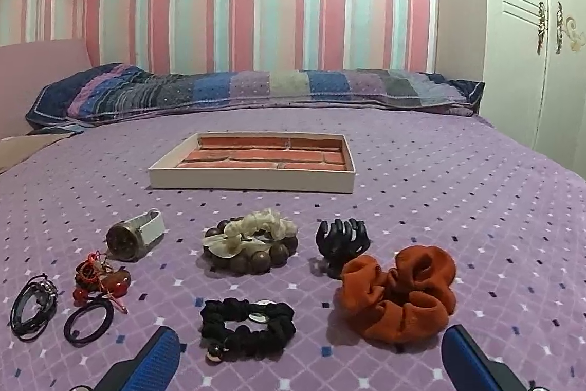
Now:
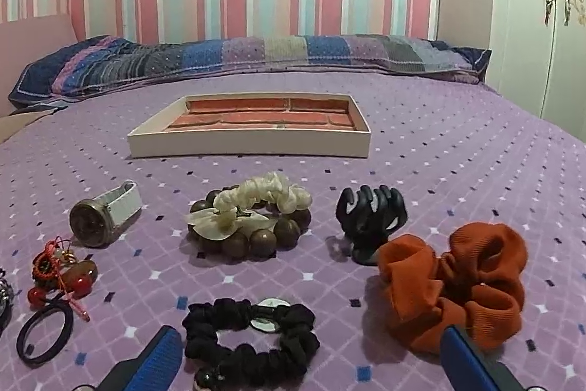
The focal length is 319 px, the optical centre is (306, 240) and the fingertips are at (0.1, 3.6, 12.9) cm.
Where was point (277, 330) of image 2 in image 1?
[266, 321]
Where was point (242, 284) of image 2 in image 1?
[243, 290]
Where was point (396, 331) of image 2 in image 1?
[351, 323]
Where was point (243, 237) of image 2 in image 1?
[245, 257]
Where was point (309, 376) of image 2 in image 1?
[287, 351]
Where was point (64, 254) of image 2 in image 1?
[102, 264]
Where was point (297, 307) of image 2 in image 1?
[281, 305]
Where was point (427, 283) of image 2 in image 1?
[369, 287]
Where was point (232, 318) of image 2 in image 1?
[235, 312]
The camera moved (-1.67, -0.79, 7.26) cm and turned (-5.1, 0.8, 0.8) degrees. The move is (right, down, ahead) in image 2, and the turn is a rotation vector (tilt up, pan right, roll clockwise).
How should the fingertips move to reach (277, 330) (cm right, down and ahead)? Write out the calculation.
Match in image 1: (266, 321)
Lens distortion: small
With the camera's turn undone = (266, 321) rotated by (5.1, -0.8, -0.8) degrees = (263, 292)
Shift in y = 292 - 330 = -38 px
Pixels from centre = 292 - 240 = 52 px
Depth = (focal length × move down - pixels from centre × move ahead) / shift = (319 × (-0.79) - 52 × 7.26) / (-38) = (-252.01 - 377.52) / (-38) = -629.53 / (-38) = 16.6 cm
Right of the camera = (x - centre x) × depth / focal length = (277 - 306) × 16.6 / 319 = -1.5 cm
Down from the camera = (y - centre y) × depth / focal length = (330 - 240) × 16.6 / 319 = 4.7 cm
From the fingertips = (right, down, depth) - fingertips = (-1.5, 4.7, 16.6) - (0.1, 3.6, 12.9) = (-1.6, 1.1, 3.7) cm
Between the fingers? no
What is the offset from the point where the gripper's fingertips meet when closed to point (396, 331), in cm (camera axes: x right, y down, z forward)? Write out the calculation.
Match in image 1: (351, 323)
Lens distortion: too large to triangulate
Estimated depth ≈ 16.1 cm
Right of the camera ≈ 4.8 cm
Down from the camera ≈ 4.9 cm
From the fingertips = (right, down, depth) - fingertips = (4.8, 4.9, 16.1) - (0.1, 3.6, 12.9) = (4.7, 1.3, 3.2) cm
Between the fingers? no
